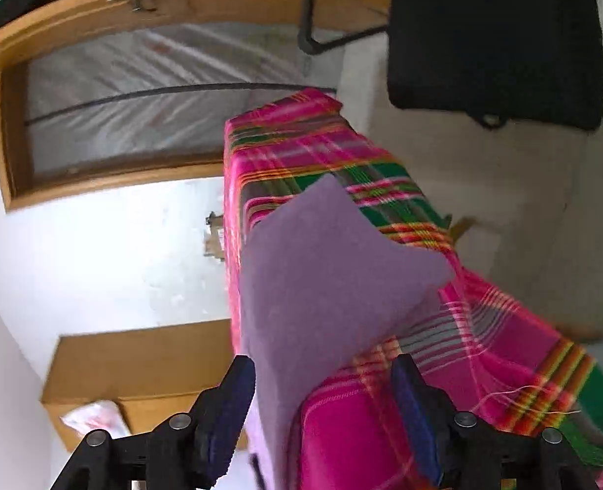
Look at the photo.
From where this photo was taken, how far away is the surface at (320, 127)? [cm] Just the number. 43.0
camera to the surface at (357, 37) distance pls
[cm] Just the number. 51.6
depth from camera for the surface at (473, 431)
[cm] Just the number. 5.9
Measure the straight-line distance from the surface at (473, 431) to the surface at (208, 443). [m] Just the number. 0.071
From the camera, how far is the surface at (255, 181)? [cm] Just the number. 27.7
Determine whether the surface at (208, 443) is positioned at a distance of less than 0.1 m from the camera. Yes.
